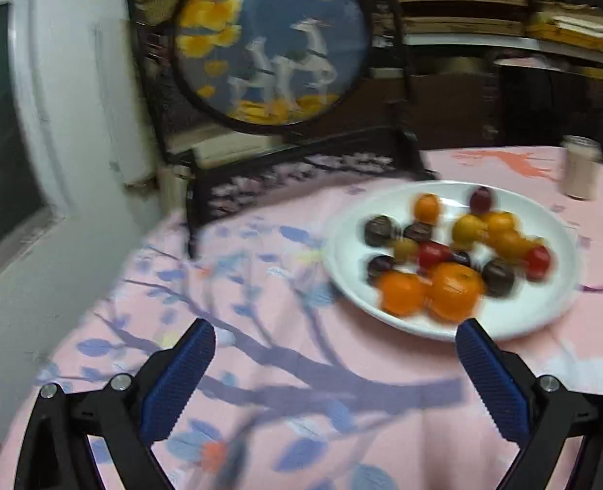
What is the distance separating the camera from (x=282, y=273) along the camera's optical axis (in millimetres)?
321

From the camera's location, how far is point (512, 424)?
5.6 centimetres

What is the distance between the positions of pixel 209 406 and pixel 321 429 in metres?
0.09

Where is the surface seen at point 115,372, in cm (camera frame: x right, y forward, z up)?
(-19.2, 23.9, -12.9)

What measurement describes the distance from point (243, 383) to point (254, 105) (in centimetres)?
35.5

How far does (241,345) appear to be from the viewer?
246 millimetres

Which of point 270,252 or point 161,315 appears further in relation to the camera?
point 270,252

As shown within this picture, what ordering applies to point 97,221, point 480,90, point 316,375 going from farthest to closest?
point 97,221 > point 480,90 > point 316,375

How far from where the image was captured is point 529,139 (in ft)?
2.80

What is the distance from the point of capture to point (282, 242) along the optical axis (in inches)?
14.60

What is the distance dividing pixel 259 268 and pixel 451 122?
40.75 inches

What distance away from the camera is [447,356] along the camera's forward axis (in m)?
0.19

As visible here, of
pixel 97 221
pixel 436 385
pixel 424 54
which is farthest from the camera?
pixel 97 221

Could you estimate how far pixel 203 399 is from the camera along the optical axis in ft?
0.67

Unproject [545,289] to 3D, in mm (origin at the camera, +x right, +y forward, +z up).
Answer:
(214, 197, -42)

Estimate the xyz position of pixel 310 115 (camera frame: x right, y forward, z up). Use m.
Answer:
(0.011, 0.417, 0.193)

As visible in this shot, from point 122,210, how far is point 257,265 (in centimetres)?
115.8

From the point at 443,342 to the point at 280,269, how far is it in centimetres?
18.7

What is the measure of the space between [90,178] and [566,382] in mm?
1444

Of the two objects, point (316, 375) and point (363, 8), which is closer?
point (316, 375)

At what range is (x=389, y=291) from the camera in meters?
0.22

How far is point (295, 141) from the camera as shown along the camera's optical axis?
0.44 m
